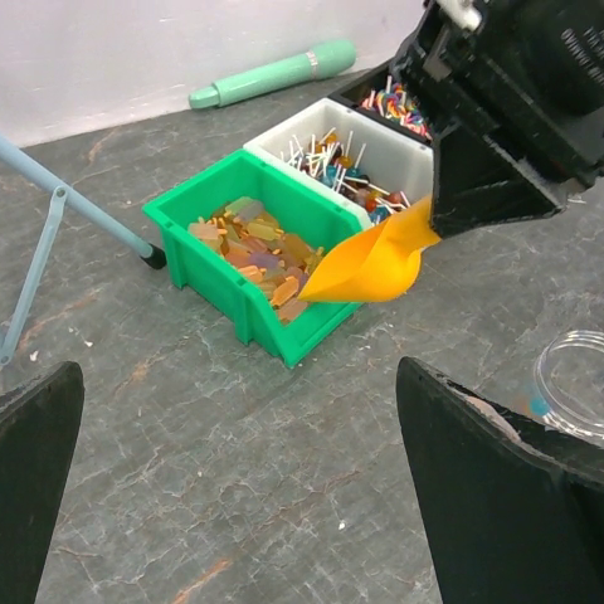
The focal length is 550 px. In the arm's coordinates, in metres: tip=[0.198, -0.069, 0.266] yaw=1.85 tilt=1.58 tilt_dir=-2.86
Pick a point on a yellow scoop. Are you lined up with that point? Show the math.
Yellow scoop: pixel (366, 271)
Where the gripper would land if lowered vertically: (260, 592)
Gap right in the image ≈ 0.076 m
Gap up in the image ≈ 0.160 m
Image right, in the arm's axes = (cos(yaw), sin(yaw)) = (cos(1.85), sin(1.85)) = (-0.276, 0.961)
Image up, in the arm's axes = (-sin(yaw), cos(yaw)) = (-0.961, -0.276)
Move = gap right · image right + gap up · image up = 0.076 · (-0.276, 0.961) + 0.160 · (-0.961, -0.276) = (-0.175, 0.029) m
New position = tip + move = (0.198, -0.069) + (-0.175, 0.029) = (0.023, -0.040) m
Distance to move = √((-0.175)² + 0.029²) = 0.177 m
Lined up (within 0.02 m)? 0.177 ≥ 0.02, so no
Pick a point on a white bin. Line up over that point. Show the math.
White bin: pixel (397, 160)
Where the gripper would land if lowered vertically: (260, 592)
Gap right in the image ≈ 0.144 m
Gap up in the image ≈ 0.365 m
Image right, in the arm's axes = (cos(yaw), sin(yaw)) = (cos(1.85), sin(1.85)) = (-0.276, 0.961)
Image up, in the arm's axes = (-sin(yaw), cos(yaw)) = (-0.961, -0.276)
Move = gap right · image right + gap up · image up = 0.144 · (-0.276, 0.961) + 0.365 · (-0.961, -0.276) = (-0.391, 0.038) m
New position = tip + move = (0.198, -0.069) + (-0.391, 0.038) = (-0.193, -0.031) m
Distance to move = √((-0.391)² + 0.038²) = 0.393 m
Lined up before moving (within 0.02 m)? 0.393 ≥ 0.02, so no
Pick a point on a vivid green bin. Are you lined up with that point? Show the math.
Vivid green bin: pixel (240, 175)
Where the gripper would land if lowered vertically: (260, 592)
Gap right in the image ≈ -0.007 m
Gap up in the image ≈ 0.344 m
Image right, in the arm's axes = (cos(yaw), sin(yaw)) = (cos(1.85), sin(1.85)) = (-0.276, 0.961)
Image up, in the arm's axes = (-sin(yaw), cos(yaw)) = (-0.961, -0.276)
Move = gap right · image right + gap up · image up = -0.007 · (-0.276, 0.961) + 0.344 · (-0.961, -0.276) = (-0.329, -0.102) m
New position = tip + move = (0.198, -0.069) + (-0.329, -0.102) = (-0.131, -0.171) m
Distance to move = √((-0.329)² + (-0.102)²) = 0.344 m
Lined up (within 0.02 m)? 0.344 ≥ 0.02, so no
